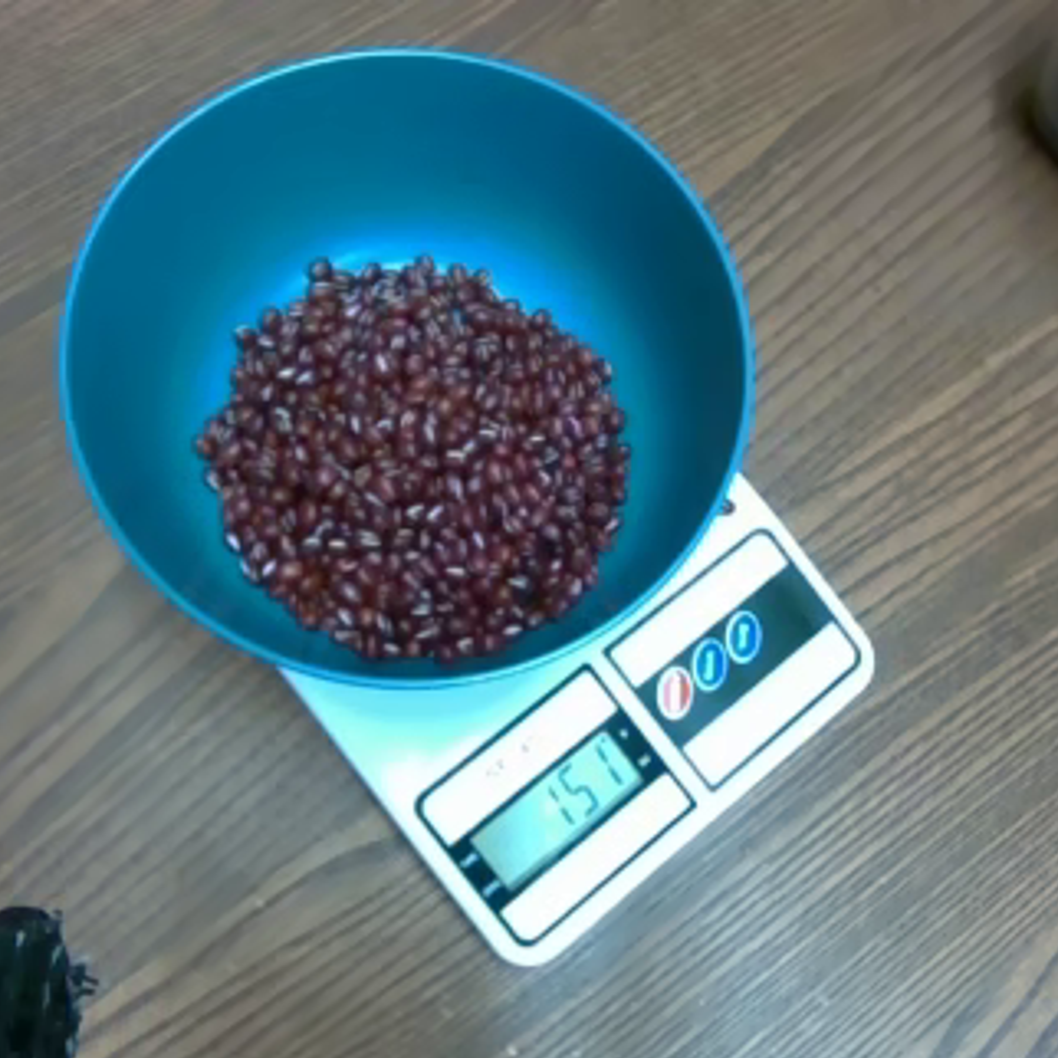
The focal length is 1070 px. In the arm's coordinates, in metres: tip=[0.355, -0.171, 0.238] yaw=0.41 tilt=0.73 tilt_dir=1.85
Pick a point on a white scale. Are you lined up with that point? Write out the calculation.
White scale: at (560, 770)
Where the gripper would land if lowered vertically: (502, 910)
Error right in the image ≈ 0.016 m
Error up in the image ≈ 0.041 m
Image right, in the arm's axes = (cos(yaw), sin(yaw)) = (cos(0.41), sin(0.41)) = (0.917, 0.399)
Image up, in the arm's axes = (-sin(yaw), cos(yaw)) = (-0.399, 0.917)
Move = error right · image right + error up · image up = 0.016 · (0.917, 0.399) + 0.041 · (-0.399, 0.917) = (-0.002, 0.044) m
Goal = tip + move = (0.355, -0.171) + (-0.002, 0.044) = (0.353, -0.127) m
Distance to move = √((-0.002)² + 0.044²) = 0.044 m
Lined up (within 0.02 m)? 0.044 ≥ 0.02, so no
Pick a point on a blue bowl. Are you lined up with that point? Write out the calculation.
Blue bowl: at (389, 152)
Where the gripper would land if lowered vertically: (502, 910)
Error right in the image ≈ -0.040 m
Error up in the image ≈ 0.208 m
Image right, in the arm's axes = (cos(yaw), sin(yaw)) = (cos(0.41), sin(0.41)) = (0.917, 0.399)
Image up, in the arm's axes = (-sin(yaw), cos(yaw)) = (-0.399, 0.917)
Move = error right · image right + error up · image up = -0.040 · (0.917, 0.399) + 0.208 · (-0.399, 0.917) = (-0.120, 0.175) m
Goal = tip + move = (0.355, -0.171) + (-0.120, 0.175) = (0.235, 0.004) m
Distance to move = √((-0.120)² + 0.175²) = 0.212 m
Lined up (within 0.02 m)? 0.212 ≥ 0.02, so no
